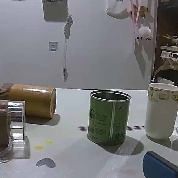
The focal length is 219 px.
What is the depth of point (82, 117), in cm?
50.7
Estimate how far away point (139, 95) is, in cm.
72.0
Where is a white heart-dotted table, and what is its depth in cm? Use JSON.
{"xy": [86, 175], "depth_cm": 29.0}
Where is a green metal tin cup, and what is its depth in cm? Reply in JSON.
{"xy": [110, 117], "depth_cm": 36.3}
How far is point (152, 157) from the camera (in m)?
0.128
